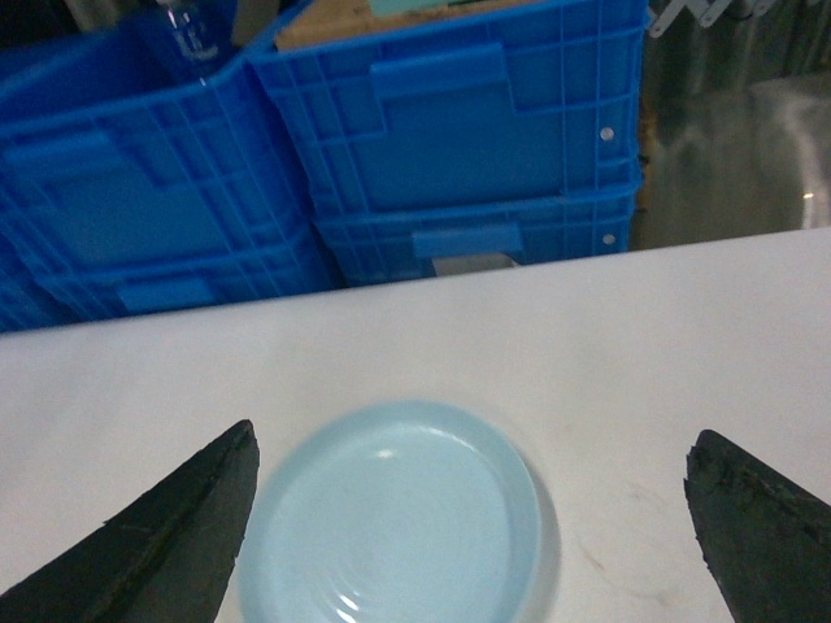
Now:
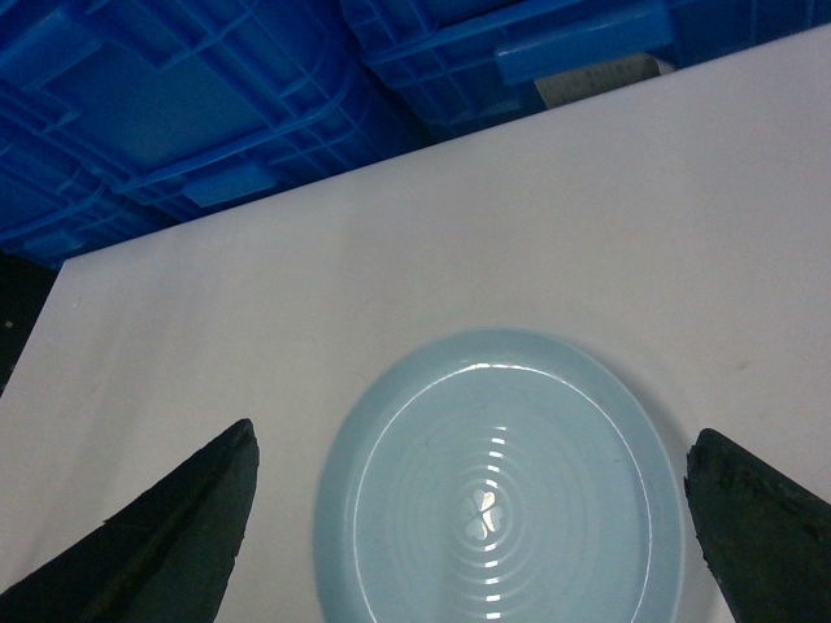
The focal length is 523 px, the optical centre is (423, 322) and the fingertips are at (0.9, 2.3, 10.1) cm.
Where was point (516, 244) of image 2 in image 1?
[419, 354]
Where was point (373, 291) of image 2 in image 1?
[298, 381]
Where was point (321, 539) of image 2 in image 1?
[244, 570]
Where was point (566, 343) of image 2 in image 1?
[461, 410]
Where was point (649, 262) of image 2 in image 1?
[510, 369]
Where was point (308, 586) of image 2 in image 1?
[233, 607]
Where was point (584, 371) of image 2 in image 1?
[474, 431]
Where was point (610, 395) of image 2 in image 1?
[492, 446]
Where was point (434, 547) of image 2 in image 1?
[345, 567]
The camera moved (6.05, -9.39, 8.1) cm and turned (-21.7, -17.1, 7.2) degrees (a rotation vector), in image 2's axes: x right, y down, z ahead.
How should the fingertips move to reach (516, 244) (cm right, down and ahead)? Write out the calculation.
In image 1: (419, 354)
Lens distortion: small
Without the rotation = (419, 354) rotated by (21.7, 17.1, -7.2) degrees = (576, 135)
Disparity in y = 135 - 244 = -109 px
Pixels from centre = 135 - 322 = -187 px
Depth = (focal length · move down - pixels from centre · move ahead) / disparity = (523 · (-9.39) - (-187) · 8.1) / (-109) = (-4910.97 - (-1514.7)) / (-109) = -3396.27 / (-109) = 31.2 cm
Right of the camera = (x - centre x) · depth / focal length = (516 - 423) · 31.2 / 523 = 5.5 cm
Down from the camera = (y - centre y) · depth / focal length = (244 - 322) · 31.2 / 523 = -4.7 cm
From the fingertips = (right, down, depth) - fingertips = (5.5, -4.7, 31.2) - (0.9, 2.3, 10.1) = (4.6, -7.0, 21.1) cm
Between the fingers? no
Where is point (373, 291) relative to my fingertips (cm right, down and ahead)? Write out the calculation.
In image 1: (298, 381)
Lens distortion: small
Without the rotation = (298, 381) rotated by (21.7, 17.1, -7.2) degrees = (452, 185)
Disparity in y = 185 - 291 = -106 px
Pixels from centre = 185 - 322 = -137 px
Depth = (focal length · move down - pixels from centre · move ahead) / disparity = (523 · (-9.39) - (-137) · 8.1) / (-106) = (-4910.97 - (-1109.7)) / (-106) = -3801.27 / (-106) = 35.9 cm
Right of the camera = (x - centre x) · depth / focal length = (373 - 423) · 35.9 / 523 = -3.4 cm
Down from the camera = (y - centre y) · depth / focal length = (291 - 322) · 35.9 / 523 = -2.1 cm
From the fingertips = (right, down, depth) - fingertips = (-3.4, -2.1, 35.9) - (0.9, 2.3, 10.1) = (-4.3, -4.4, 25.8) cm
Between the fingers? no
